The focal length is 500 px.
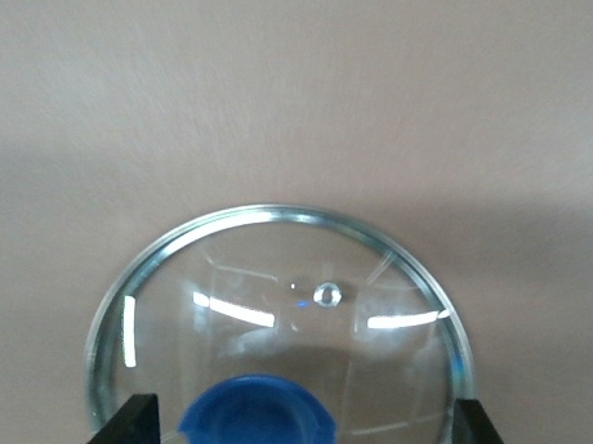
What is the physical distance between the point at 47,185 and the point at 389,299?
0.524 ft

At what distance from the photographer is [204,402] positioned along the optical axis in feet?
0.571

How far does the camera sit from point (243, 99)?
0.217 meters

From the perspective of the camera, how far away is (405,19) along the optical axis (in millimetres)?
208

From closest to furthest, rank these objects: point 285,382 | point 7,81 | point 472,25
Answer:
1. point 285,382
2. point 472,25
3. point 7,81

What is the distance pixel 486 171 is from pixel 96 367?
0.645 ft

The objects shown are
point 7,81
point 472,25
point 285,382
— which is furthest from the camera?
point 7,81

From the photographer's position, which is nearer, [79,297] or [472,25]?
[472,25]

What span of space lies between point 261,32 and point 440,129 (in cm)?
8.6

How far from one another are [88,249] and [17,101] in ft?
0.230

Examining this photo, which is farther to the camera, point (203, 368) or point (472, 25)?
point (203, 368)

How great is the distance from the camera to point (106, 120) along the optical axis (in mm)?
224

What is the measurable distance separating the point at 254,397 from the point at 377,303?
0.075m

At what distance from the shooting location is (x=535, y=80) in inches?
8.06

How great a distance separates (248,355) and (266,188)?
0.077 m

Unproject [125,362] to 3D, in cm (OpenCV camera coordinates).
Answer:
(-7.8, 6.5, 23.4)

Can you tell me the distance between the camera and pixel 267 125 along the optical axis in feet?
0.714

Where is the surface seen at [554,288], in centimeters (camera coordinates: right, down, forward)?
(11.5, 3.0, 21.3)

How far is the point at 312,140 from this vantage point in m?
0.216

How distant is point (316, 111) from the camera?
215 millimetres

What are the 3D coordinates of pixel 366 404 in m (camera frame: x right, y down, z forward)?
(0.032, 0.084, 0.225)

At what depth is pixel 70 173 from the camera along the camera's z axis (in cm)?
22.8

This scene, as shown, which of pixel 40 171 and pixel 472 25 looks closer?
pixel 472 25
